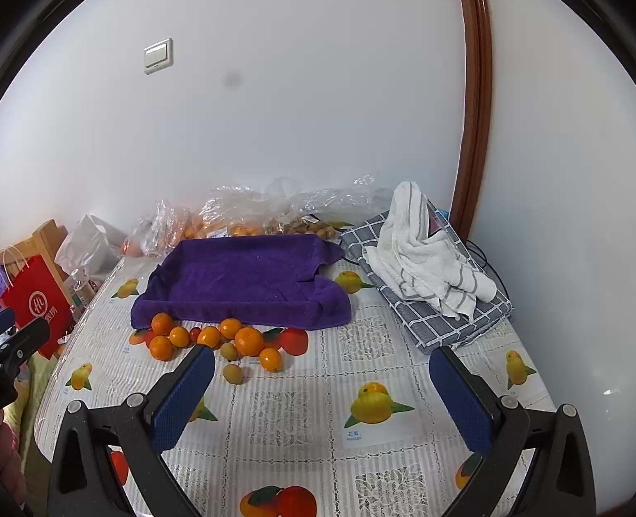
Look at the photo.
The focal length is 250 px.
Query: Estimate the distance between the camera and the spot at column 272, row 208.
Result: 22.7 in
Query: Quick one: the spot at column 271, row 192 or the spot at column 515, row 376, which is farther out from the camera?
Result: the spot at column 271, row 192
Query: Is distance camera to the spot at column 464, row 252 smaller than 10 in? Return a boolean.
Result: false
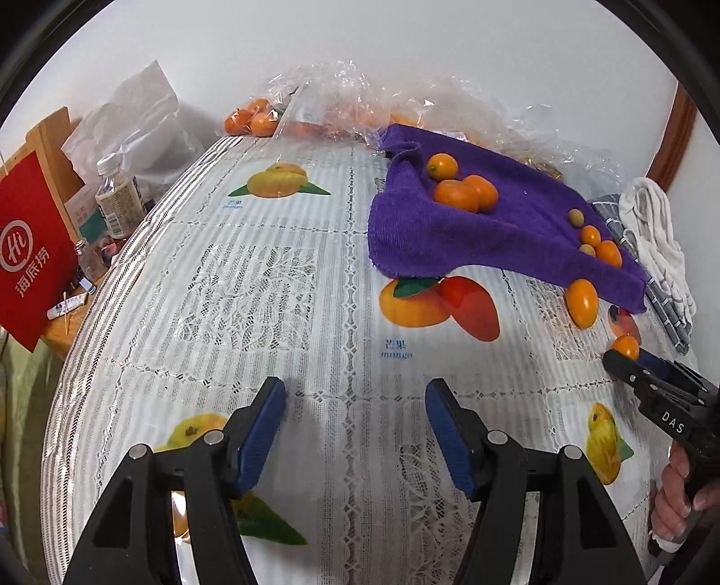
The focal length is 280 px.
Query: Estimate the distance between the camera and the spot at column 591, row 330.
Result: 7.1 in
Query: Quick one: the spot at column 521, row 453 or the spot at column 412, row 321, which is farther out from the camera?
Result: the spot at column 412, row 321
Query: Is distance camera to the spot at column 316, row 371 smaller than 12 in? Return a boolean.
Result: true
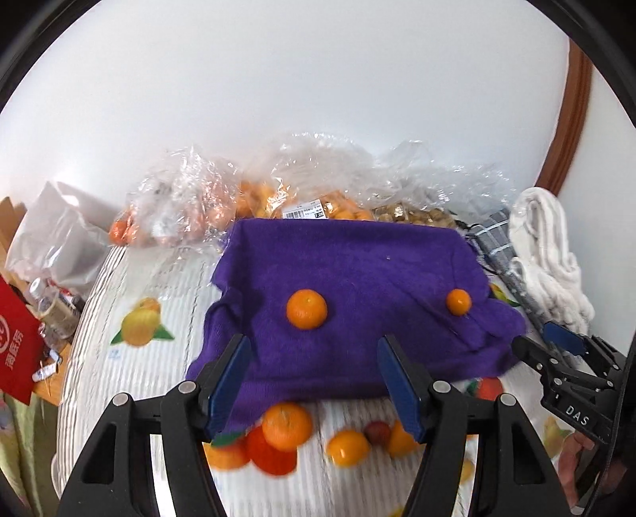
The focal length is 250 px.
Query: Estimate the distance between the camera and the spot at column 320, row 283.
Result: 11.0 in
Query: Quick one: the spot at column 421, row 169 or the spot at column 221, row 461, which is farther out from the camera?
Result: the spot at column 421, row 169
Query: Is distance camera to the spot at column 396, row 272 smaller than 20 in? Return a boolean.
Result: true
